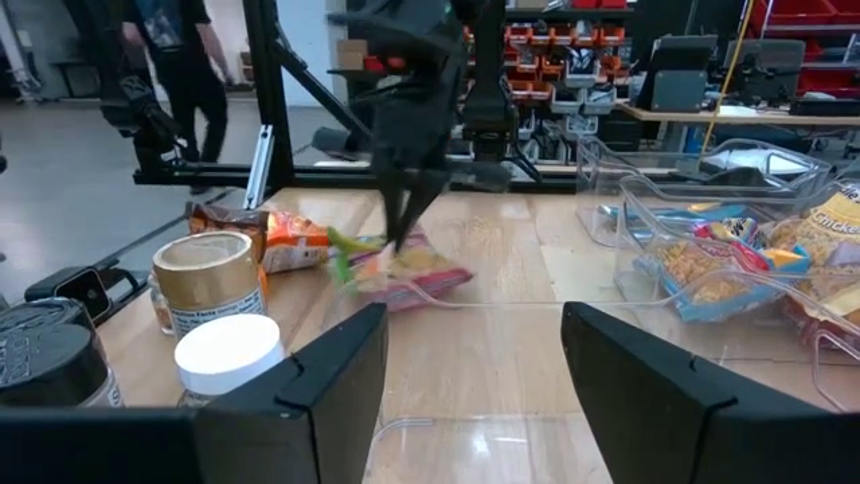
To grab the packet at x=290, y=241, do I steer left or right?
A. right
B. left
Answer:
B
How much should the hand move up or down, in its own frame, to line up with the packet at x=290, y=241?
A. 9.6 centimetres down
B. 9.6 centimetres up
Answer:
A
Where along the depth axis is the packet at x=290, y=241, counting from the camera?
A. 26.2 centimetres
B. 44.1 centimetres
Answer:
B
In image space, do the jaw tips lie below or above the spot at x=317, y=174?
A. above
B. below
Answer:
B
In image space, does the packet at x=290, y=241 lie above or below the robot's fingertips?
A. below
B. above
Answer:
B
